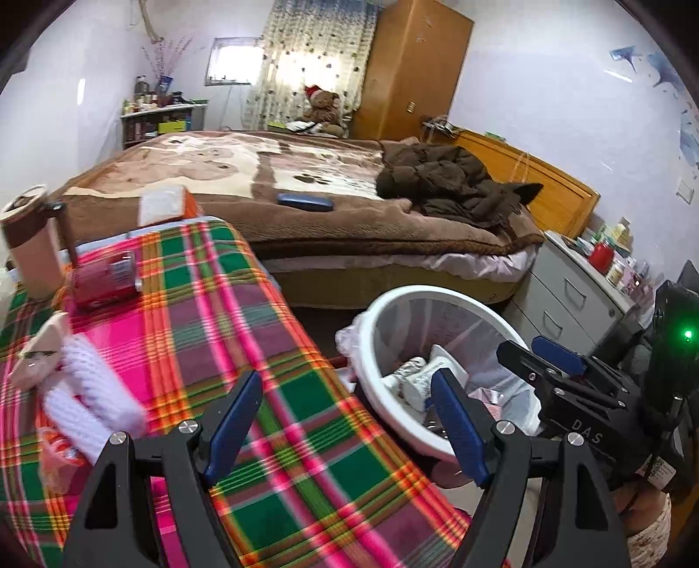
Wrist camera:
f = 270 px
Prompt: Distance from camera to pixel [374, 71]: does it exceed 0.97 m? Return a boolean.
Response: true

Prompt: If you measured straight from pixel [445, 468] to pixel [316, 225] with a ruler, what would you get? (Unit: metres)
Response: around 0.501 m

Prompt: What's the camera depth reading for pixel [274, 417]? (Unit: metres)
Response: around 0.187 m

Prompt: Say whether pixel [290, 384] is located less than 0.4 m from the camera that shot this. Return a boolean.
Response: true

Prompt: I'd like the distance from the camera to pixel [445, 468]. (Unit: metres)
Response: around 0.206 m

